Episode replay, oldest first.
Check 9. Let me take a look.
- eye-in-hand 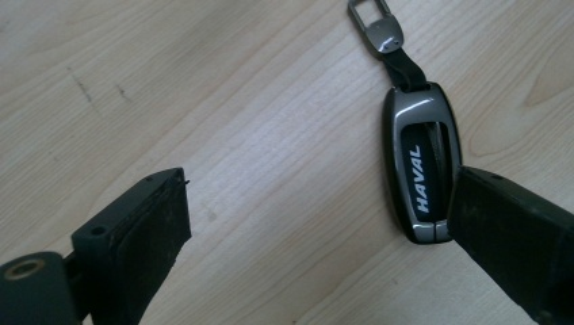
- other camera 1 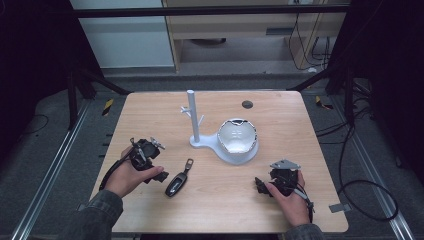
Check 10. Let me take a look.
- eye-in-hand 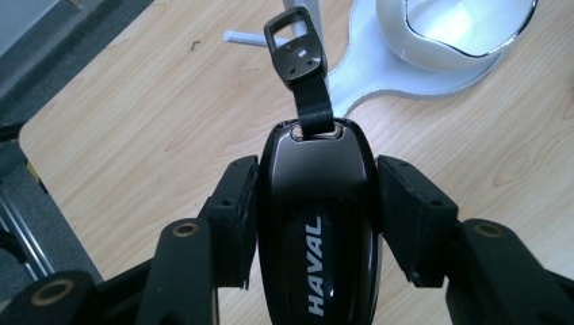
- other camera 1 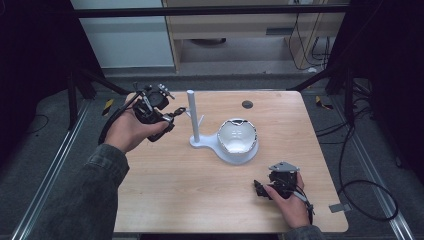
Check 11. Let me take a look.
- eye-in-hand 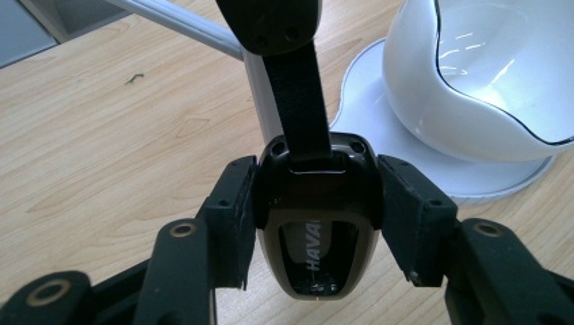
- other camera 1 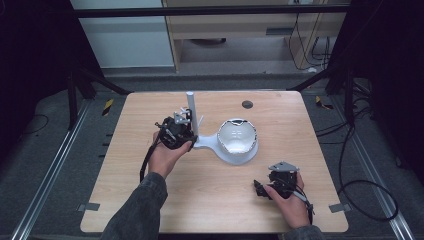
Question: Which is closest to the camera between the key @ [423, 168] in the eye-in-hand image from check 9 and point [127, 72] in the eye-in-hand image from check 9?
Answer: The key @ [423, 168] in the eye-in-hand image from check 9

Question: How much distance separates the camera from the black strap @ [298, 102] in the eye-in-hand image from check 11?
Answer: Around 0.075 meters

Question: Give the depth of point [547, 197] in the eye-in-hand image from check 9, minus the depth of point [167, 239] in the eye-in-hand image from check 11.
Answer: 0.100 meters

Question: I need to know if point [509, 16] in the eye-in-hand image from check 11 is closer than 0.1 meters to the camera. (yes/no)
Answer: No

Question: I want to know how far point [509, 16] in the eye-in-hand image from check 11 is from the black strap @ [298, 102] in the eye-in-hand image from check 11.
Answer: Around 0.226 meters

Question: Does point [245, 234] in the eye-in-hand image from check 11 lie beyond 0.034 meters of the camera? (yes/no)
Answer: Yes

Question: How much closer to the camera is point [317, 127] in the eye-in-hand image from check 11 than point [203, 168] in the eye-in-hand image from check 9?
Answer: 0.107 meters

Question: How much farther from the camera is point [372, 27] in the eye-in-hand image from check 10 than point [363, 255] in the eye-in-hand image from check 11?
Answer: 0.239 meters

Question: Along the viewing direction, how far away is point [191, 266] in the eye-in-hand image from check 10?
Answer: Around 0.058 meters

